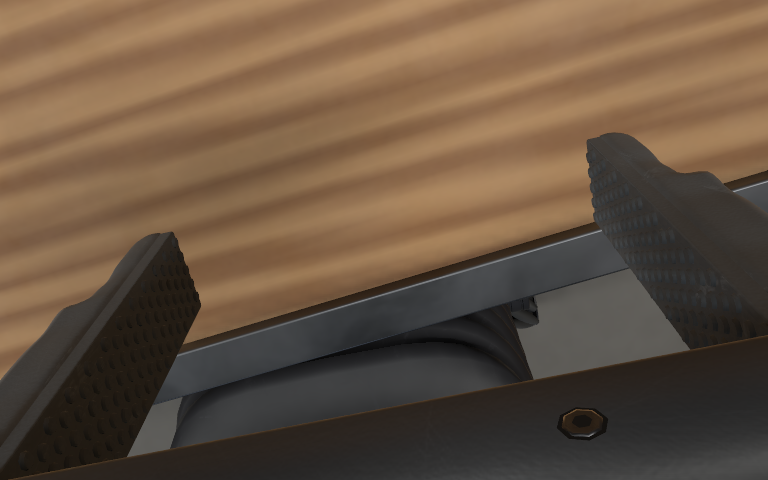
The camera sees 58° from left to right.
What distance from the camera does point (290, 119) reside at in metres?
0.36

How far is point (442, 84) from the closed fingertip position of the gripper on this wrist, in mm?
186

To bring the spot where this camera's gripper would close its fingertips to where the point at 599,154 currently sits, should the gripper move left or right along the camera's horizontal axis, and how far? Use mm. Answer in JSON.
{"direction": "right", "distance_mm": 52}

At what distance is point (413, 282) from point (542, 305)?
1.04 m

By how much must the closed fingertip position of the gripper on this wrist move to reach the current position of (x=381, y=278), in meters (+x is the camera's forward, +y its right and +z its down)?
(0.213, -0.001, 0.026)

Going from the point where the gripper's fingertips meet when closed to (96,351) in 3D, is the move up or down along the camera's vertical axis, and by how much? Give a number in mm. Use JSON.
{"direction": "down", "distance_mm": 26}

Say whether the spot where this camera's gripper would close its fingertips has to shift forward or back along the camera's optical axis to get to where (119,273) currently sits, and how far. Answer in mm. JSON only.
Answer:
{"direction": "back", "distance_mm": 21}

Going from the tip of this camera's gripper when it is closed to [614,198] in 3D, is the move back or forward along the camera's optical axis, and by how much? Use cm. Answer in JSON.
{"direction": "back", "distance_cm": 2.9}

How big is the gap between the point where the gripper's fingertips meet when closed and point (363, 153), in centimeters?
18.7

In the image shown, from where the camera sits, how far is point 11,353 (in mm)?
419

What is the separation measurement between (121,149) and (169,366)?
23.4 cm

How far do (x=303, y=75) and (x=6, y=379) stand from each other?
25.1 cm

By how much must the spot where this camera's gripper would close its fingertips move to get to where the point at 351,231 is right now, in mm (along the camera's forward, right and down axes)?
(200, -18, -1)

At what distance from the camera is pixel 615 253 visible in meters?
0.38

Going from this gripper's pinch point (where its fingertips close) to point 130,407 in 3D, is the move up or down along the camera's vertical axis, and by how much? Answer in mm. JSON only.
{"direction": "down", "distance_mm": 39}

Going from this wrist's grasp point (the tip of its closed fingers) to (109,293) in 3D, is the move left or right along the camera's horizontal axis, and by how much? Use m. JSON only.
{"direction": "left", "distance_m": 0.061}

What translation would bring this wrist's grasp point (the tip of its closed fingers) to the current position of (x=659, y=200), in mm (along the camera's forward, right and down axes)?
(-52, 53, -4)

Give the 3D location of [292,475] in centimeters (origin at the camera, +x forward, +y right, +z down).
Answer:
(7.0, -0.9, 2.4)

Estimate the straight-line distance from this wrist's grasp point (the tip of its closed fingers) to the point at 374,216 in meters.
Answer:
0.20

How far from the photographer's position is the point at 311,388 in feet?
1.59
